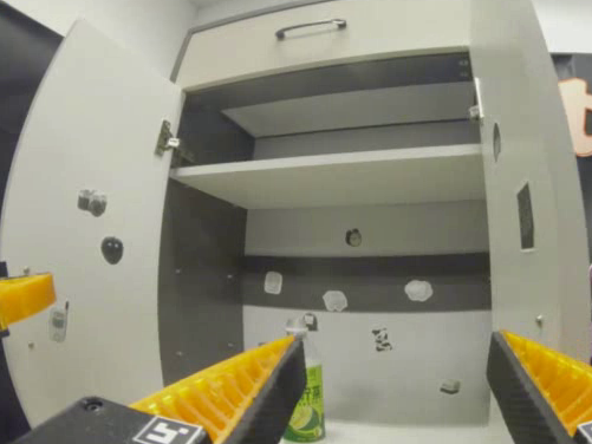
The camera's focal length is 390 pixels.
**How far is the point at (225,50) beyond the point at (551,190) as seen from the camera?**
42.1 centimetres.

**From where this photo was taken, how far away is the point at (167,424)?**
8.0 centimetres.

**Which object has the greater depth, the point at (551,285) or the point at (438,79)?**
The point at (438,79).

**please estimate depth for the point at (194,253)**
62.4 centimetres.

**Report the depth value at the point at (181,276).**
58.3 centimetres.

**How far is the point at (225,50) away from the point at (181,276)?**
41.6 centimetres.

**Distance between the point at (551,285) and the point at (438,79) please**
46.2 centimetres.

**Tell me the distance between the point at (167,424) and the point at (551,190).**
17.7 centimetres.

